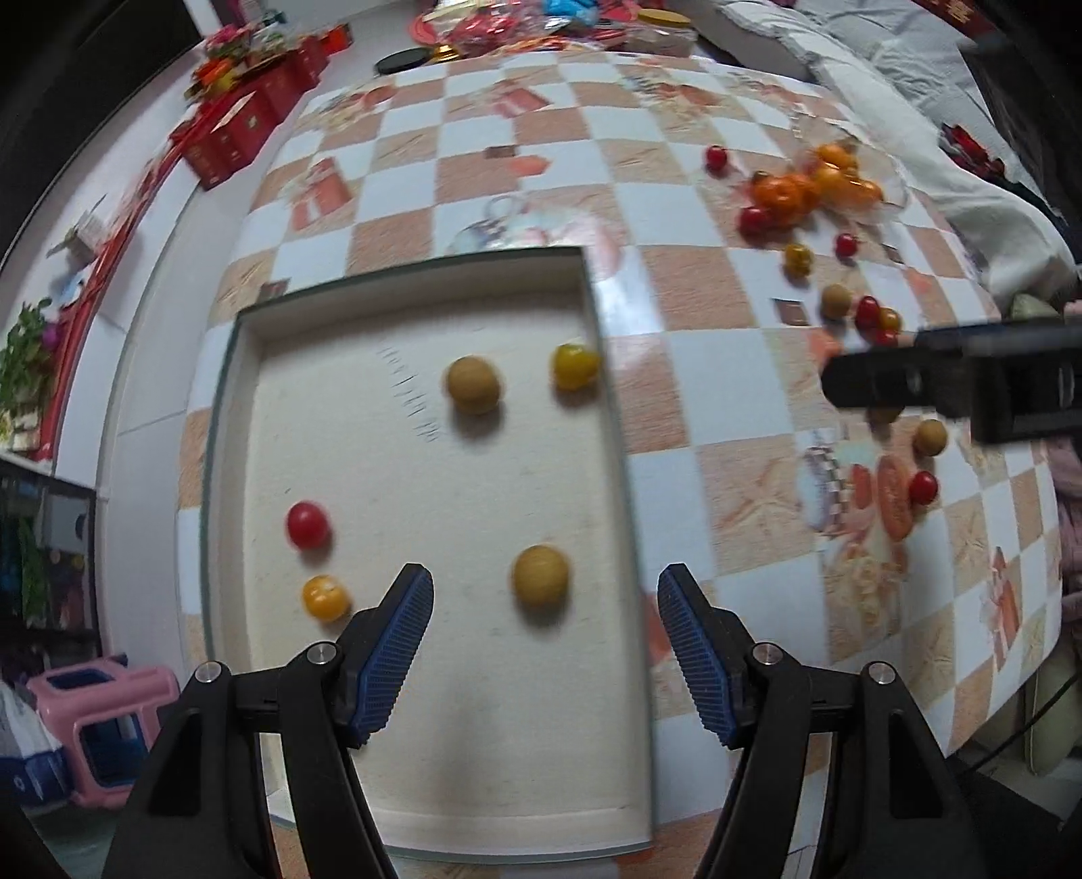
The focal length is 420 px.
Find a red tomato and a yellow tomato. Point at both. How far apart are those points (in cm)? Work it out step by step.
Red tomato: pixel (308, 523), depth ≈ 17.3 cm
Yellow tomato: pixel (575, 366), depth ≈ 19.2 cm
Offset in the image plane ≈ 14.6 cm
Depth offset = 19.2 - 17.3 = 1.9 cm
Distance = √(offset in the image plane² + depth offset²) = √(14.6² + 1.9²) = 14.7 cm
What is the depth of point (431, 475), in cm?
19.6
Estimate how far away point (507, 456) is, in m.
0.199
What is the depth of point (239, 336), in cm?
19.3
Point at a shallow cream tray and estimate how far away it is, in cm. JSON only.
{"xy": [230, 433], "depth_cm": 18.8}
